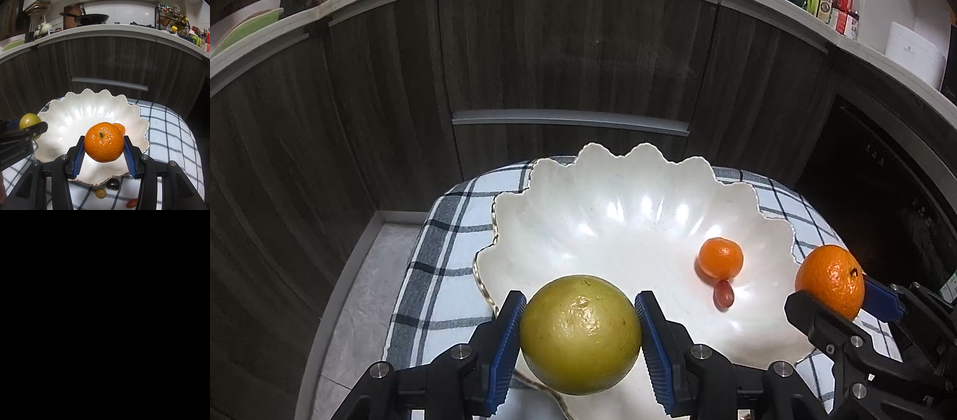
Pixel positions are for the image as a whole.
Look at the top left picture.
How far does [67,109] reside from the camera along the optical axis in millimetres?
306

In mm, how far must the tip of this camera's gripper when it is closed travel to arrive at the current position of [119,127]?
113

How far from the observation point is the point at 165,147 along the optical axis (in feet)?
0.744

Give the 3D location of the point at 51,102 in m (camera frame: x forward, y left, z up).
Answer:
(0.270, 0.162, 0.008)

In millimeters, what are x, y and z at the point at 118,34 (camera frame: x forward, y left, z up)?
(481, -80, 419)

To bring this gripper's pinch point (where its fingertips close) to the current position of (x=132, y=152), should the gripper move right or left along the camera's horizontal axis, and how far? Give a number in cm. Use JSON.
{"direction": "right", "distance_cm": 2.4}

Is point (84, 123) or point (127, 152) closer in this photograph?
point (127, 152)

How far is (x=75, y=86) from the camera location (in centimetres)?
79.2

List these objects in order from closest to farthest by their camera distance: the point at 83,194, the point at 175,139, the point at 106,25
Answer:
the point at 83,194 → the point at 175,139 → the point at 106,25

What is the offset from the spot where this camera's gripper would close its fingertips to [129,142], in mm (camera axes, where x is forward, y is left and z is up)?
(-33, -25, 6)

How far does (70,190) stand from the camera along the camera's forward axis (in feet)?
0.473

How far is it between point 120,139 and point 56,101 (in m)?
0.256

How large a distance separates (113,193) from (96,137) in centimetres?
16.0

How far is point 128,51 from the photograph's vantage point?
0.532m

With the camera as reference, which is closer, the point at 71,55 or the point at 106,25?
the point at 106,25

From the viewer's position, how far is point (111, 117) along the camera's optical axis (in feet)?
1.026

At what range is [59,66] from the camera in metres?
0.714

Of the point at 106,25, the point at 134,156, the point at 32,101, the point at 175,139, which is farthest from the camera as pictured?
the point at 32,101

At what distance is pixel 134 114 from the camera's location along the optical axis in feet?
0.874

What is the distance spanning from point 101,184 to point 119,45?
2.124 ft

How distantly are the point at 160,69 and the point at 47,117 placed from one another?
0.642 metres

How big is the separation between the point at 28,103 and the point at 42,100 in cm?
18.7

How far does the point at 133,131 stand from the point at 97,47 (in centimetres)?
55.4

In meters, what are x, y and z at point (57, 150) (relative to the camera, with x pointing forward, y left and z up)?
(0.208, 0.119, -0.112)

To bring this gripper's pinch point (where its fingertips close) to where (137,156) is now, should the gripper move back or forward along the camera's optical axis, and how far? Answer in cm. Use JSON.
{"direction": "back", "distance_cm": 5.5}

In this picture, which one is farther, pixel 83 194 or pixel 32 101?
pixel 32 101

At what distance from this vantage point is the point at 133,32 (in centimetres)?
44.5
